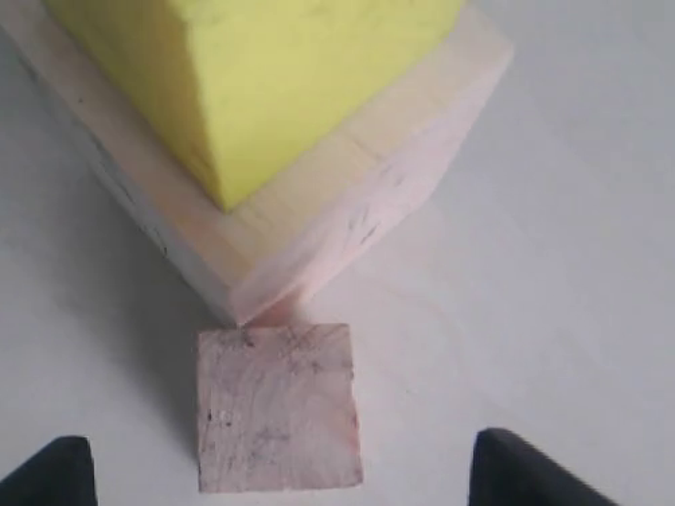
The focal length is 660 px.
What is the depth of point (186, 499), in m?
0.193
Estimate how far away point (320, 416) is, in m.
0.157
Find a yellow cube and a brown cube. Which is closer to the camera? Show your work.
Yellow cube: at (240, 81), depth: about 9.0 cm
Brown cube: at (279, 417), depth: about 15.7 cm
Compare the depths: 9.0 < 15.7
Closer to the camera: yellow cube
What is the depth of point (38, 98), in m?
0.225
